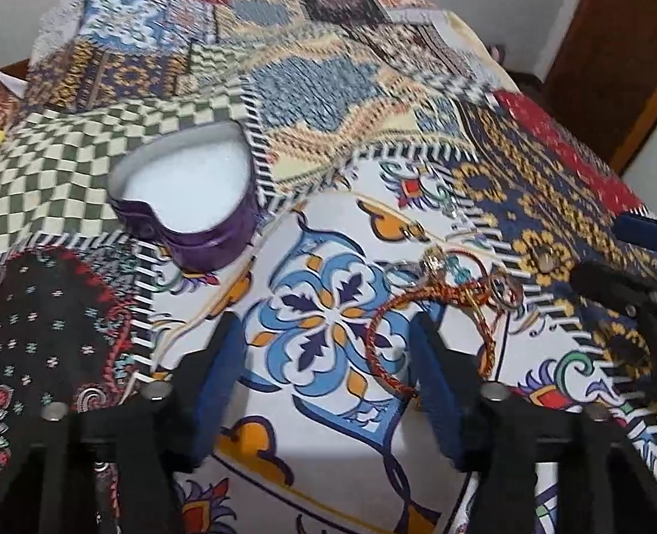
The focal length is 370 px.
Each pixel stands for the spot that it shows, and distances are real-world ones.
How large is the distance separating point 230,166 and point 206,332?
10.5 cm

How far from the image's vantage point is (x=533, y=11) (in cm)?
138.0

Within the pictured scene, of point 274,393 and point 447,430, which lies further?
point 274,393

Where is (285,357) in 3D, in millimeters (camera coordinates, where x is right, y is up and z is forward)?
(-17, -37, 145)

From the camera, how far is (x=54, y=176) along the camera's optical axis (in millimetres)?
212

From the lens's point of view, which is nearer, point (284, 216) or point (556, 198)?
point (284, 216)

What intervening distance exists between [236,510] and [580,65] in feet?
7.308

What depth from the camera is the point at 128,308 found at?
181 millimetres

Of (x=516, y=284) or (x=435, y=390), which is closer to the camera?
(x=435, y=390)

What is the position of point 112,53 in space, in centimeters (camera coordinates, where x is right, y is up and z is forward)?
(-27.5, 26.1, 34.3)

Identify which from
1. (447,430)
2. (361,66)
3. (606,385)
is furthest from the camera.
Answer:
(361,66)

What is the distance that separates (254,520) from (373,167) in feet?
0.629

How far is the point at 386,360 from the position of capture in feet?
0.469

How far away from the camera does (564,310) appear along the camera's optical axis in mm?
150

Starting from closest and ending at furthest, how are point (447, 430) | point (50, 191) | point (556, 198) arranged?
point (447, 430)
point (50, 191)
point (556, 198)

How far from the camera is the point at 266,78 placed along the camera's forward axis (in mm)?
299

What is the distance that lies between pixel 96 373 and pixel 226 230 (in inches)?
4.09

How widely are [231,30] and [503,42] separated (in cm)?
177.0

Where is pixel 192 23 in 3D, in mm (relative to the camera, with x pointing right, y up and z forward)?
(-205, 357, 428)

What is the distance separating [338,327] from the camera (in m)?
0.151

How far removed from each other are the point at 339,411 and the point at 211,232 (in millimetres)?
109

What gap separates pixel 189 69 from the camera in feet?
1.226

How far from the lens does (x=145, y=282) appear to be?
7.71 inches
